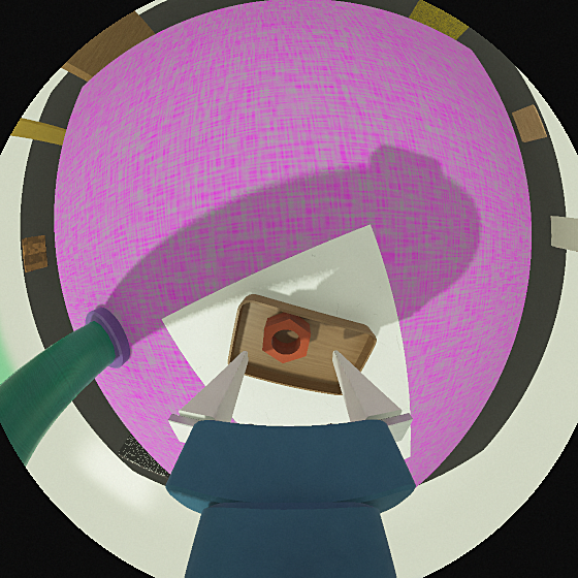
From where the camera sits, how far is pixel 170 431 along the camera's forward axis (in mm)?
248

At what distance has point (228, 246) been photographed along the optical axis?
0.544 ft

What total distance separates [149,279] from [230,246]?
0.10 m

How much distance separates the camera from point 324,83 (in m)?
0.12

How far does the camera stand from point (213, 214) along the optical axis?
0.16 m

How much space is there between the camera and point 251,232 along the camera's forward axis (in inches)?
6.40

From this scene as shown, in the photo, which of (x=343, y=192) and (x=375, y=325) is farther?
(x=375, y=325)

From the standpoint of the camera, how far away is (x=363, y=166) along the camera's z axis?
14.4 centimetres

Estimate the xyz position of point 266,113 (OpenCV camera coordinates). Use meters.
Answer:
(-0.021, -0.163, 0.132)

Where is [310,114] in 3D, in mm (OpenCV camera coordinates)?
(19, -161, 132)

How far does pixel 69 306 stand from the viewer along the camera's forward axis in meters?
0.19

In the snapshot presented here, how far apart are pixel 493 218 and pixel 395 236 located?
6.75 inches

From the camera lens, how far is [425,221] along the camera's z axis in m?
0.15

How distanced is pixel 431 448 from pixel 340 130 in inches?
23.51

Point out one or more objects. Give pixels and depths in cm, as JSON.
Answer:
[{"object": "nut", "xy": [286, 348], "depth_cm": 17.5}, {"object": "tray", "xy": [320, 349], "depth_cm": 18.6}]

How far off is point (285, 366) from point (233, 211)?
0.516 feet

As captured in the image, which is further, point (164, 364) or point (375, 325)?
point (164, 364)

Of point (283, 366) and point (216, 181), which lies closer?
point (216, 181)
